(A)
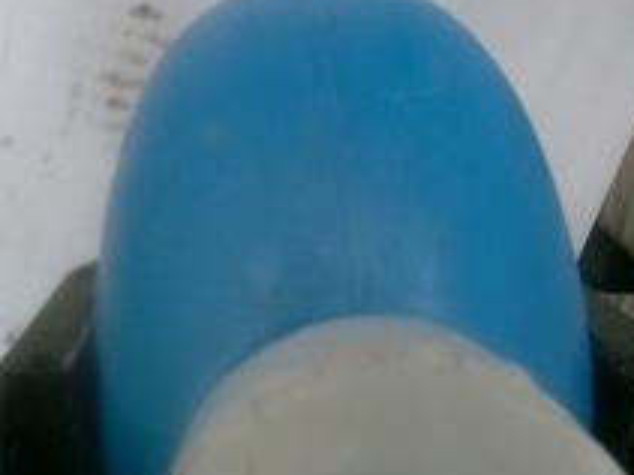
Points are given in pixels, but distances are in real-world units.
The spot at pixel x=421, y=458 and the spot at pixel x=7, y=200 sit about 12.4 in from each other.
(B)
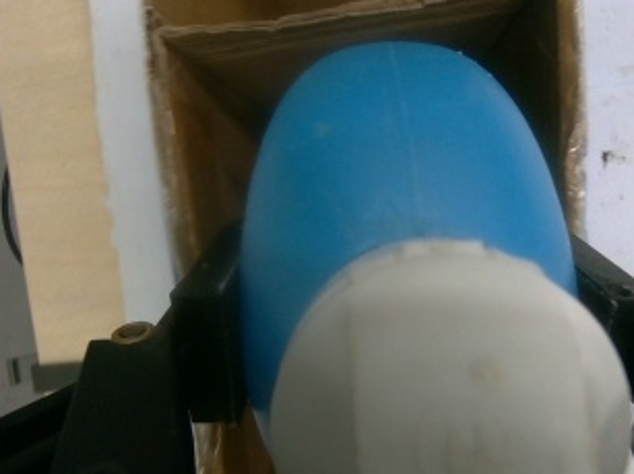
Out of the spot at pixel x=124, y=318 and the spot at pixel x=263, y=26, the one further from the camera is the spot at pixel x=124, y=318.
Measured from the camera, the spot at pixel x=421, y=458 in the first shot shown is 2.1 in away.
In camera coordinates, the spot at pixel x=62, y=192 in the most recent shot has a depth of 12.4 in.
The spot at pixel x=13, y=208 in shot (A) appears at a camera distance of 12.5 in.
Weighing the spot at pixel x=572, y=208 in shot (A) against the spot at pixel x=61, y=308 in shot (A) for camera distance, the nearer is the spot at pixel x=61, y=308 in shot (A).
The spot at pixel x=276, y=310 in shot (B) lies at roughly 2.9 in from the camera.
